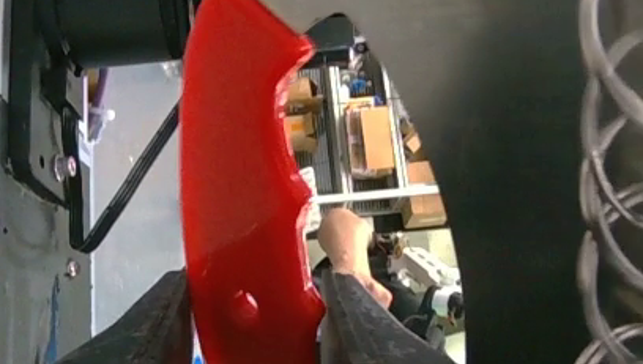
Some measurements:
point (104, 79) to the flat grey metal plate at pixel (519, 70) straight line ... 372 mm
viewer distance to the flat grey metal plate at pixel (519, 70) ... 112 mm
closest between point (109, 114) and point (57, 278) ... point (57, 278)
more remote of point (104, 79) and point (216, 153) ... point (104, 79)
